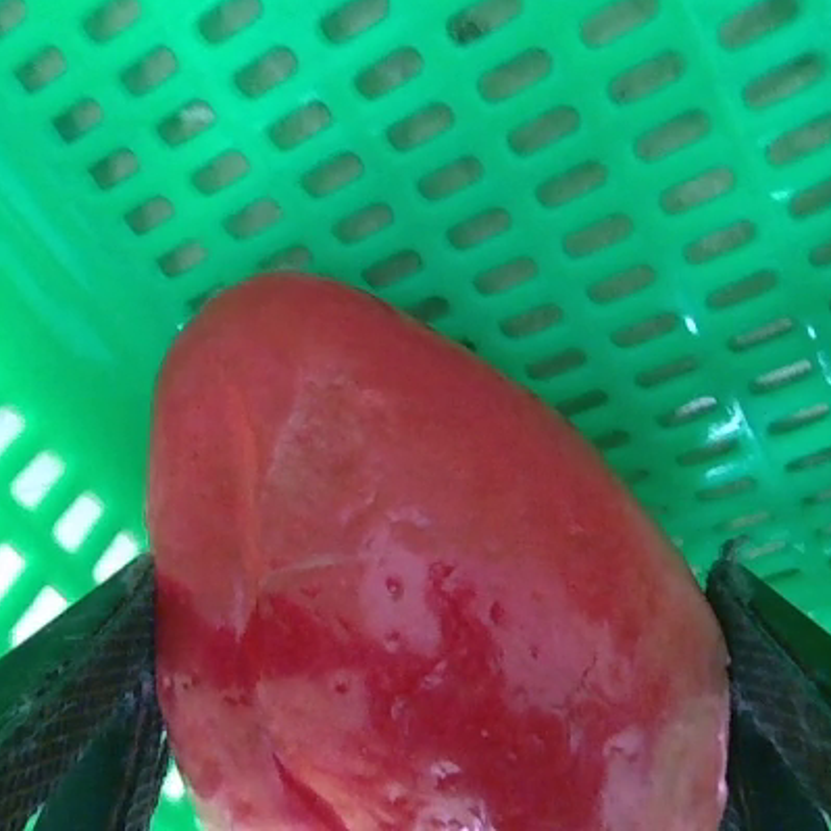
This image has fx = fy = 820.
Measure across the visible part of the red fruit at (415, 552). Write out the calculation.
Physical span ≈ 5.6 cm
Edge pixels: (155, 552), (675, 552)
Span in pixels = 675 - 155 = 520 px
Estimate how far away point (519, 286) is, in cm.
10.8
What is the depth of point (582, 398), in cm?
11.5
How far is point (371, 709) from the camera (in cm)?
7.4
